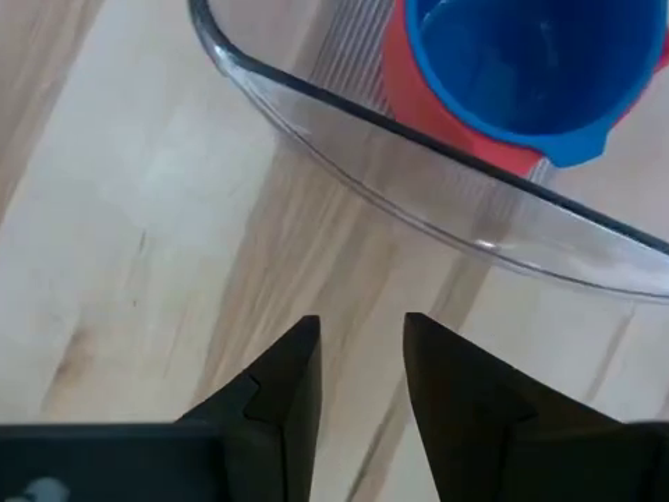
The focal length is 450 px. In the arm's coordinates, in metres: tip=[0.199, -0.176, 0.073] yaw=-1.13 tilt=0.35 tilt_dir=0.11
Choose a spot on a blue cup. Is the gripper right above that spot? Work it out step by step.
Blue cup: at (537, 64)
Spot straight below the gripper: (322, 296)
Error right in the image ≈ 0.084 m
Error up in the image ≈ 0.093 m
Image right, in the arm's axes = (cos(yaw), sin(yaw)) = (cos(-1.13), sin(-1.13)) = (0.427, -0.904)
Image up, in the arm's axes = (-sin(yaw), cos(yaw)) = (0.904, 0.427)
Move = error right × image right + error up × image up = 0.084 × (0.427, -0.904) + 0.093 × (0.904, 0.427) = (0.120, -0.036) m
Goal = tip + move = (0.199, -0.176) + (0.120, -0.036) = (0.319, -0.212) m
Length of the move = √(0.120² + (-0.036)²) = 0.125 m
Lined up (within 0.02 m)? 0.125 ≥ 0.02, so no
